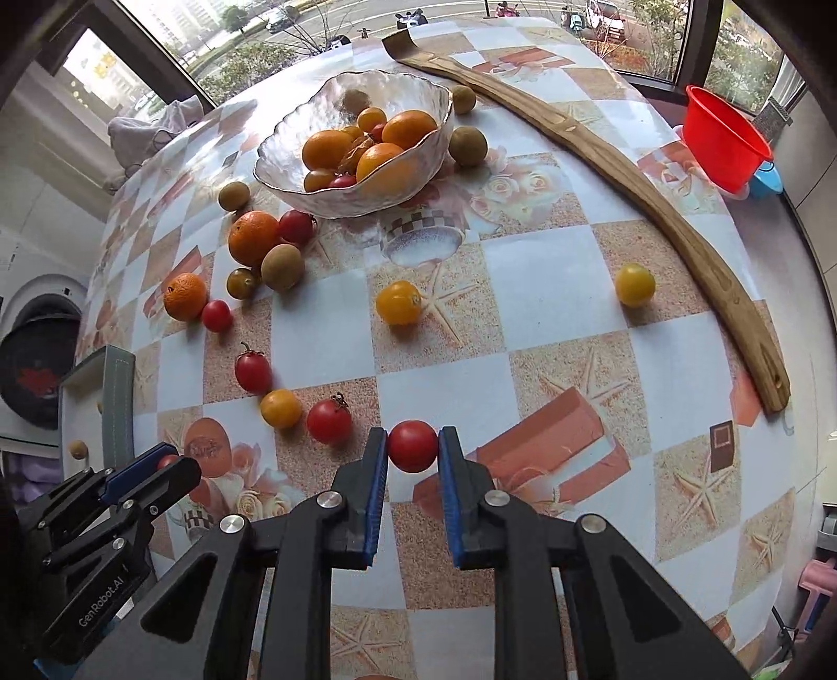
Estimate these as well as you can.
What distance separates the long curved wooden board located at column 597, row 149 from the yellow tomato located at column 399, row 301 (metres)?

approx 0.163 m

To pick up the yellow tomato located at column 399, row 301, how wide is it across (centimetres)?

It measures about 2.2 cm.

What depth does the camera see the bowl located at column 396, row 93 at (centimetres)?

Its depth is about 17.4 cm.

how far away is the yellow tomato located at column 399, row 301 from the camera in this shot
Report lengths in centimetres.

Roughly 14.9 cm.

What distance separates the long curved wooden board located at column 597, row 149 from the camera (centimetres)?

Around 14.7 cm.

